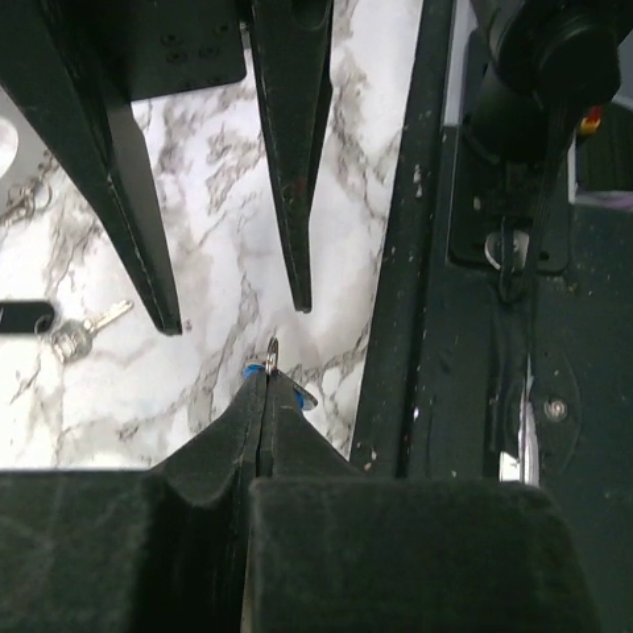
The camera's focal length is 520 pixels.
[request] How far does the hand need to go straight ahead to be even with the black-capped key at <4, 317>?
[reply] about 4.9 inches
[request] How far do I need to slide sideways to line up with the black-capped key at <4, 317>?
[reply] left: 6.7 inches
